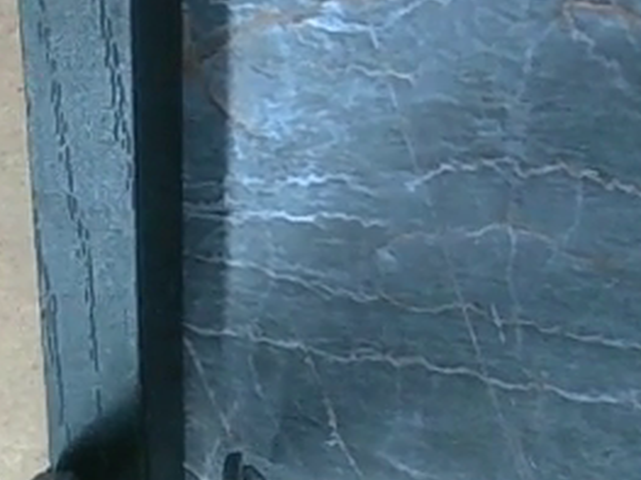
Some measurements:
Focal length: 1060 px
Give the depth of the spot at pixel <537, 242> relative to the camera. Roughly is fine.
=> 13 centimetres
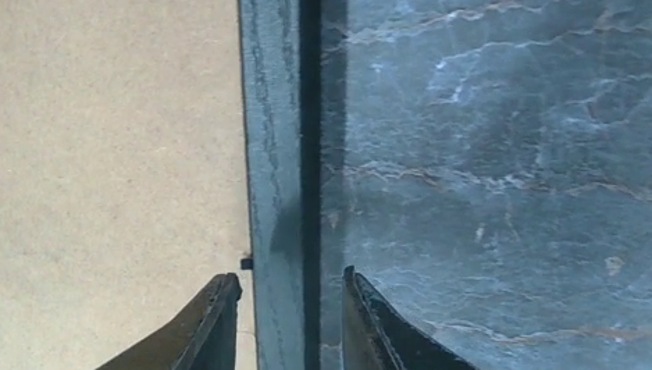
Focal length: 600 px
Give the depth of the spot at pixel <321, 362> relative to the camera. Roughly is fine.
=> 19 centimetres
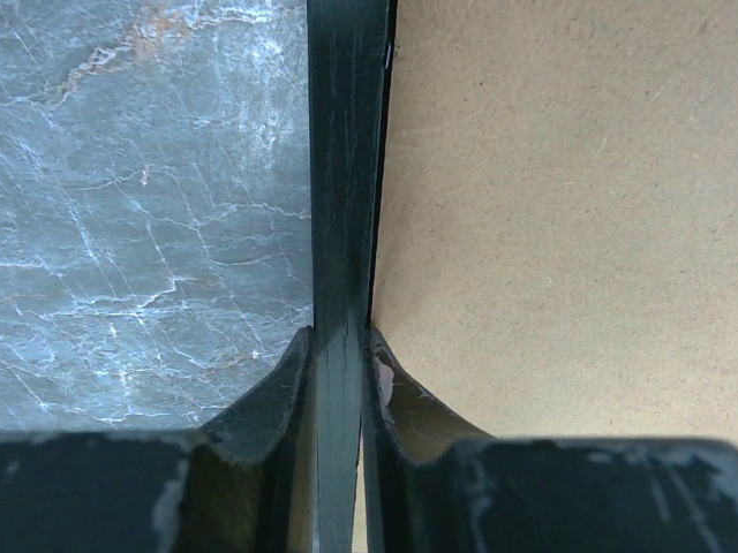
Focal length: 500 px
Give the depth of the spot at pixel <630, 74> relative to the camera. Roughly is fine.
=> 11 centimetres
